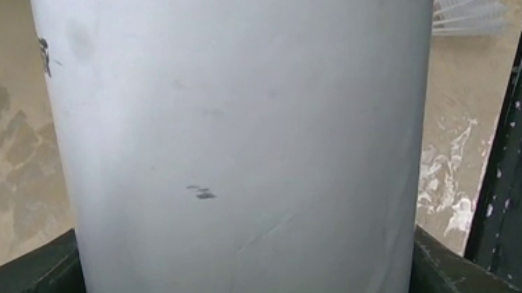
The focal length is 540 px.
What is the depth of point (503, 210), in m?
0.32
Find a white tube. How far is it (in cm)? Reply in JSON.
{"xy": [238, 67], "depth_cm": 6.5}
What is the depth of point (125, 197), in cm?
7.4
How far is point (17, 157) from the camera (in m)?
0.37
